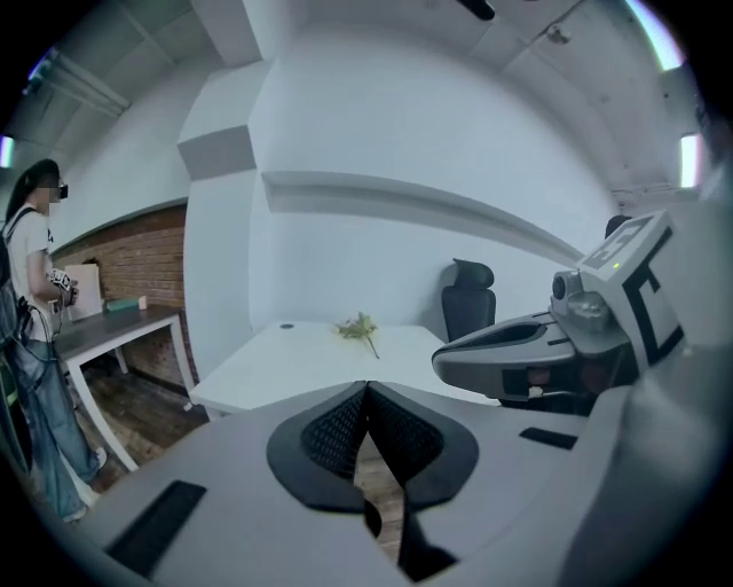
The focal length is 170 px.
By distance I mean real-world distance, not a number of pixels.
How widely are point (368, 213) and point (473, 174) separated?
2.132 ft

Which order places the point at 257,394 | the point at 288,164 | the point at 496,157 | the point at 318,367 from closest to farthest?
the point at 257,394 < the point at 318,367 < the point at 288,164 < the point at 496,157

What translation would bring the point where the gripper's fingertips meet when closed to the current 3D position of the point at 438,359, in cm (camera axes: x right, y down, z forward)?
(5.1, -0.2, 1.8)

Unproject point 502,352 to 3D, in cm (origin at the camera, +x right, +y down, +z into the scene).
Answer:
(9.1, 3.8, 9.3)

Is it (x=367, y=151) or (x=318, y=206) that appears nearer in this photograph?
(x=367, y=151)

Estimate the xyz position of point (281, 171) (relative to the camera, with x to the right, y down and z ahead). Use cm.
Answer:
(-38.7, -57.8, 65.8)

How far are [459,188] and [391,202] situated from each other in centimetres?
38.3

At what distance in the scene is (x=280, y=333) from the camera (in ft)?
2.30

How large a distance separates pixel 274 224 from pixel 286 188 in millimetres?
211

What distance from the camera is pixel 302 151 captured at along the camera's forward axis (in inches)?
25.54

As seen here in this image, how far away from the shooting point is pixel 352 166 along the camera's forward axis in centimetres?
69.2

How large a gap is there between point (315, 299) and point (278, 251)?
1.097 ft

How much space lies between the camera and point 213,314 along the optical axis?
70.0 centimetres

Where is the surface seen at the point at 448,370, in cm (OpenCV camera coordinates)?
(6.4, 5.8, 11.8)

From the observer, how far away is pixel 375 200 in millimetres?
882

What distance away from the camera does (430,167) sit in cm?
73.1

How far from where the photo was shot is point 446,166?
738 millimetres

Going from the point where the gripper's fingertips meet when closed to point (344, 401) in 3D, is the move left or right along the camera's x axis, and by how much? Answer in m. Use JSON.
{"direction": "left", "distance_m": 0.018}

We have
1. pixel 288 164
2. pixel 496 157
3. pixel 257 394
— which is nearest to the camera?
pixel 257 394

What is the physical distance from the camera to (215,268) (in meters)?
0.67

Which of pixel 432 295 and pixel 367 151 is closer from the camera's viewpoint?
pixel 367 151

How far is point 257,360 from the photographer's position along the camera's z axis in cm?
47.3

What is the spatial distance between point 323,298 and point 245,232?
512 mm

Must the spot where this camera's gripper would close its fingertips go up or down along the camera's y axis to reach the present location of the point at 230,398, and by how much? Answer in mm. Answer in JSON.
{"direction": "down", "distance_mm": 180}

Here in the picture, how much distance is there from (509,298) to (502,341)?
1367 mm

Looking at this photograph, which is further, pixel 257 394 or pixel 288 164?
pixel 288 164

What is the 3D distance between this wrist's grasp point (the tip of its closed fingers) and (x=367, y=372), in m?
0.42
